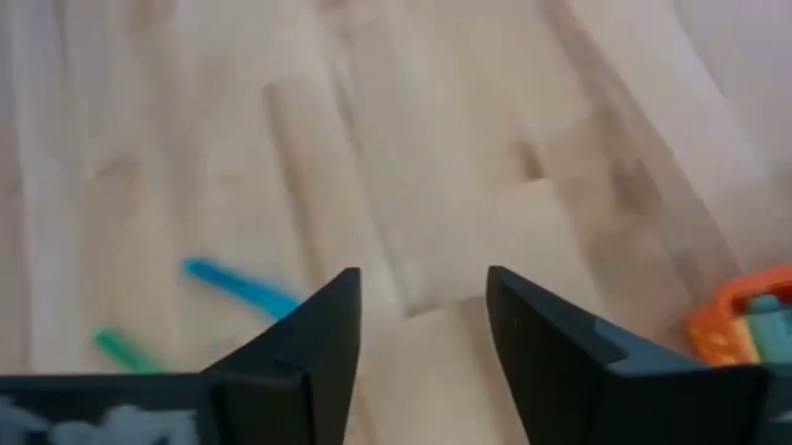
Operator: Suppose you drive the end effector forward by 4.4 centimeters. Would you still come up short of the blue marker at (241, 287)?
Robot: yes
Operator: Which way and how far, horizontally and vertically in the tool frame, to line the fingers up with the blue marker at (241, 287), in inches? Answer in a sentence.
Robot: The gripper should go 3.6 inches to the left and 2.1 inches down.
